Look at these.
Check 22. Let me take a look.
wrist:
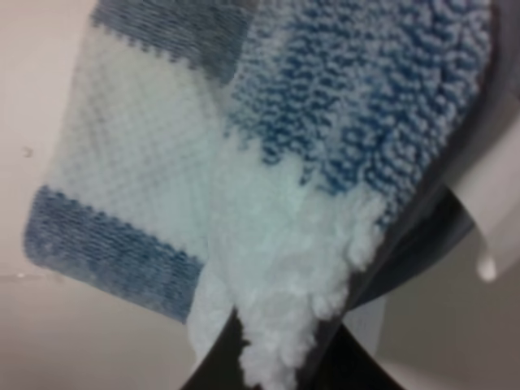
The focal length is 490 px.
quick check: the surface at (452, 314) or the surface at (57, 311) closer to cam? surface at (452, 314)
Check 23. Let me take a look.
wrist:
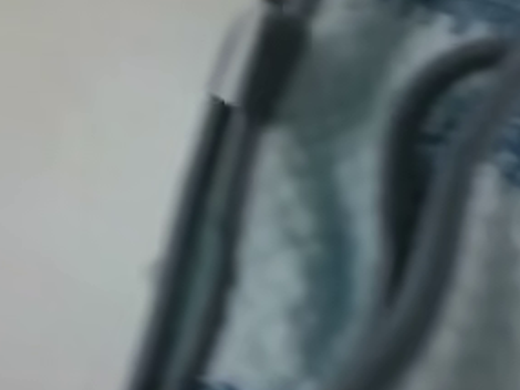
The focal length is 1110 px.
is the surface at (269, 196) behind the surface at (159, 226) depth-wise No
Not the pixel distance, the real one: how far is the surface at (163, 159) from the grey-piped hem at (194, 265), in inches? 3.5
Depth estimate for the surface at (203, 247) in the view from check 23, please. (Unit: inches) 8.4
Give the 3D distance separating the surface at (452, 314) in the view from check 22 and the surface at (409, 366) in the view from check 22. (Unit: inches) 1.4
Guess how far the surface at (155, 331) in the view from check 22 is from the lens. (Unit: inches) 11.5
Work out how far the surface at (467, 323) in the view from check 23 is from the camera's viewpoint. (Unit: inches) 7.0
